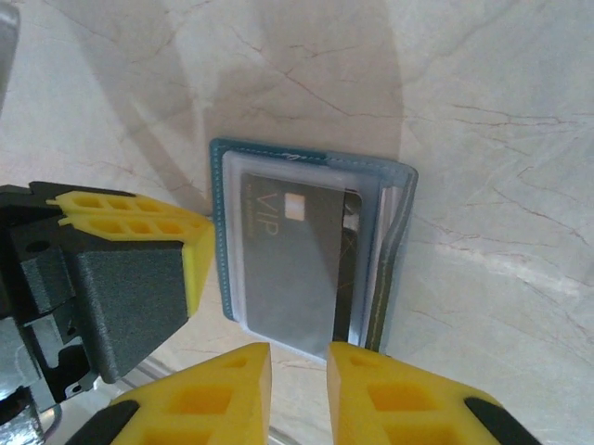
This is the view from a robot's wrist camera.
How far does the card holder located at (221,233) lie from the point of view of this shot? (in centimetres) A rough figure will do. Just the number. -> 18
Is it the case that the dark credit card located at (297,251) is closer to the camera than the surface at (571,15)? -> no
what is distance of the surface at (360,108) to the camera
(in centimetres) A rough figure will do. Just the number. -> 13
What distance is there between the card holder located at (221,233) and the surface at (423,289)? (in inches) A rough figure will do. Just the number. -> 4
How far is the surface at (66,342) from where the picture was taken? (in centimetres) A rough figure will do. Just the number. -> 12
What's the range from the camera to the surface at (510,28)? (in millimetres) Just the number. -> 106
